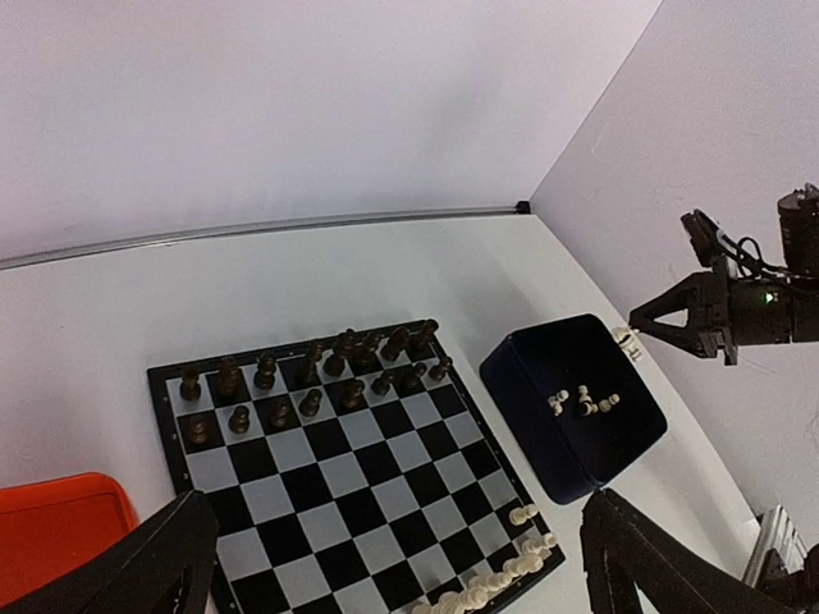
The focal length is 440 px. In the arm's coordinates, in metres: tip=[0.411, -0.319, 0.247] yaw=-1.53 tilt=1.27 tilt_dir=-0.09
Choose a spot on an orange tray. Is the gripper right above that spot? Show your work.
Orange tray: pixel (58, 523)
Spot straight below the gripper: (265, 598)
Error right in the image: about -0.154 m
Error up in the image: about 0.013 m
Image right, in the arm's axes = (cos(yaw), sin(yaw)) = (cos(-1.53), sin(-1.53)) = (0.041, -0.999)
Image up, in the arm's axes = (-sin(yaw), cos(yaw)) = (0.999, 0.041)
Move = error right * image right + error up * image up = -0.154 * (0.041, -0.999) + 0.013 * (0.999, 0.041) = (0.007, 0.154) m
Goal = tip + move = (0.411, -0.319) + (0.007, 0.154) = (0.418, -0.165) m
Length of the move = sqrt(0.007^2 + 0.154^2) = 0.154 m
Lined up (within 0.02 m)? 0.154 >= 0.02, so no
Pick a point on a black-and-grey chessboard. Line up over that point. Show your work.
Black-and-grey chessboard: pixel (371, 511)
Spot straight below the gripper: (265, 598)
Error right in the image: about 0.071 m
Error up in the image: about 0.078 m
Image right, in the arm's axes = (cos(yaw), sin(yaw)) = (cos(-1.53), sin(-1.53)) = (0.041, -0.999)
Image up, in the arm's axes = (-sin(yaw), cos(yaw)) = (0.999, 0.041)
Move = error right * image right + error up * image up = 0.071 * (0.041, -0.999) + 0.078 * (0.999, 0.041) = (0.081, -0.068) m
Goal = tip + move = (0.411, -0.319) + (0.081, -0.068) = (0.492, -0.387) m
Length of the move = sqrt(0.081^2 + (-0.068)^2) = 0.106 m
Lined up already (within 0.02 m)? 0.106 >= 0.02, so no
